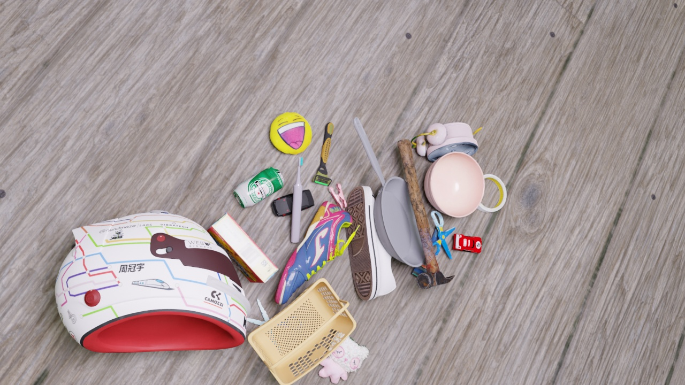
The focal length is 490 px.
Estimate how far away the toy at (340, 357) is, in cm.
103.6
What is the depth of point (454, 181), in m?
1.106
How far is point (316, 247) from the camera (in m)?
0.963
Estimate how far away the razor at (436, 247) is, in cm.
114.3
